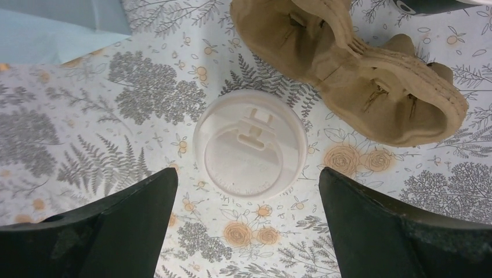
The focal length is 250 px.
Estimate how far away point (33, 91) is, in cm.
33.8
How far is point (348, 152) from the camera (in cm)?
29.3
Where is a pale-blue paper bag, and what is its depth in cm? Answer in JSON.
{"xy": [53, 30], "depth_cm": 22.1}
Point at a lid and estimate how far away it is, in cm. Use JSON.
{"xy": [250, 138], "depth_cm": 18.2}
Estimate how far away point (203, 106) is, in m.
0.305
